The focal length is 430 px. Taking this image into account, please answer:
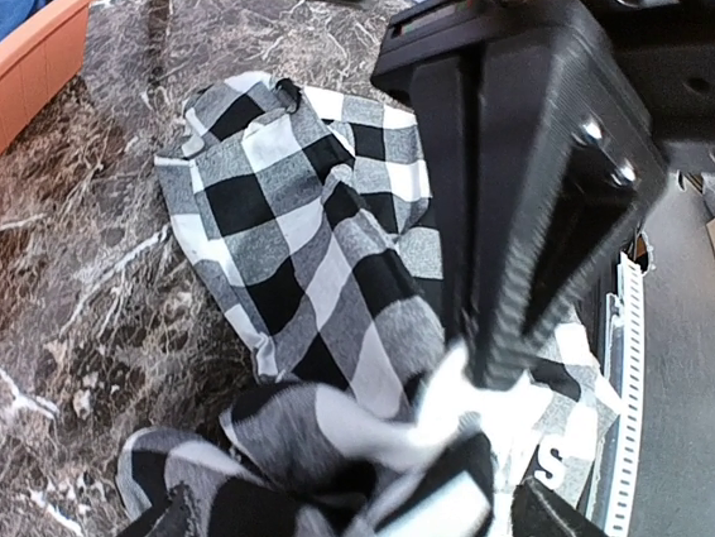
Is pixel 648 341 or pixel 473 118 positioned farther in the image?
pixel 648 341

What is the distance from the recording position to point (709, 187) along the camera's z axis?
61.4 centimetres

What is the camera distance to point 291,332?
0.254 meters

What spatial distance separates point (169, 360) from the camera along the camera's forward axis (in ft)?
0.794

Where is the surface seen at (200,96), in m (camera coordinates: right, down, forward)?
(-0.131, -0.145, 0.329)

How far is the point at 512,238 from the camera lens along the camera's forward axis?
0.085 metres

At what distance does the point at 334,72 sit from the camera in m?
0.399

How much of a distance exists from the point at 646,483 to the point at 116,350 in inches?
18.62

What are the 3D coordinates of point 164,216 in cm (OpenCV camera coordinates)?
(-13.3, -3.6, 27.8)

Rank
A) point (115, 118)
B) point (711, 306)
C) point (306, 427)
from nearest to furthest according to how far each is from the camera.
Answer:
point (306, 427)
point (115, 118)
point (711, 306)

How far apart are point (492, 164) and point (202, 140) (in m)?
0.274

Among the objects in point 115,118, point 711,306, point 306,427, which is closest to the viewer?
point 306,427

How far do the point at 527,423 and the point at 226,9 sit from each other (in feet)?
1.542

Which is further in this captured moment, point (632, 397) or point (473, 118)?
point (632, 397)

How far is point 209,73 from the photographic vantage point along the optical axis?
345 millimetres

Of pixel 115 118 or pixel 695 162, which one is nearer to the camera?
pixel 695 162

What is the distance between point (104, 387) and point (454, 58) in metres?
0.246

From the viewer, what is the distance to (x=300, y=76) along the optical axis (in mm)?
380

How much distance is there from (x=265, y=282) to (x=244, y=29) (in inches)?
11.06

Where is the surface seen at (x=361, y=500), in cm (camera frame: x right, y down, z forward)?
(0.1, 5.9, 9.9)

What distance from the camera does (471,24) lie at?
0.294ft

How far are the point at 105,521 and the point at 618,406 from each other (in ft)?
1.296

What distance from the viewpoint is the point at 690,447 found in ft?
1.222
